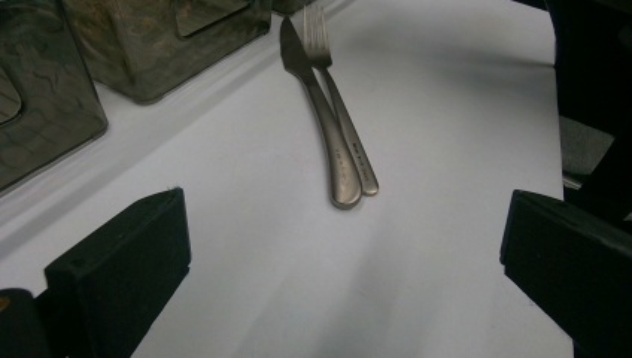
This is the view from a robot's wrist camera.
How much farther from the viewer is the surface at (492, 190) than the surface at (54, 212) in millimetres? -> 55
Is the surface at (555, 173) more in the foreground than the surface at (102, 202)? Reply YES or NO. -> NO
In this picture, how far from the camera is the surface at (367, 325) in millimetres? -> 141
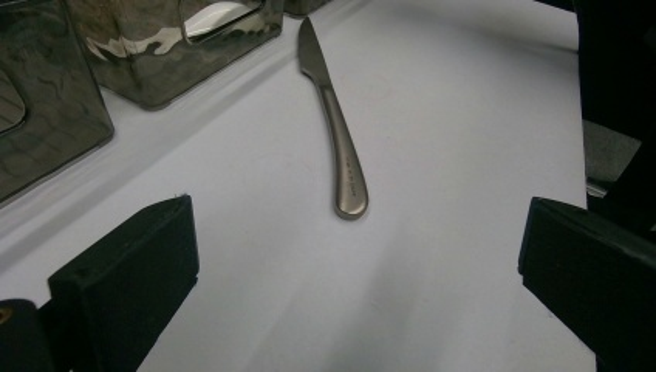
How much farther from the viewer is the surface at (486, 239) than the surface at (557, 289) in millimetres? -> 109
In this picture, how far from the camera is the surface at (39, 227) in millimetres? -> 151
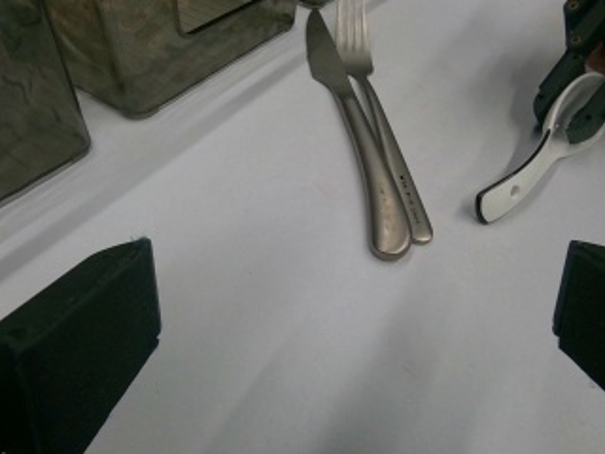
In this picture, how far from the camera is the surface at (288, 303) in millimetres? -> 157
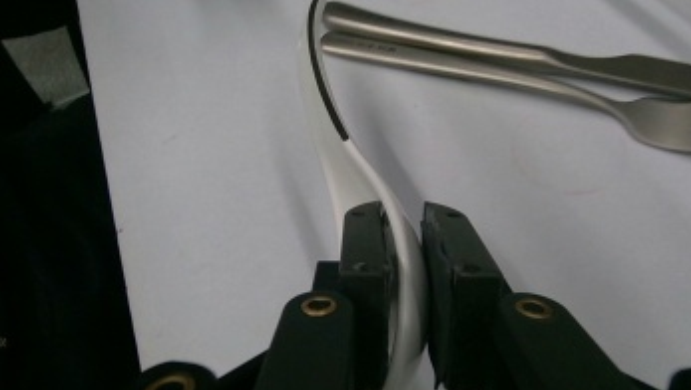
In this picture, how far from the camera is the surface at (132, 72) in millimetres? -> 223
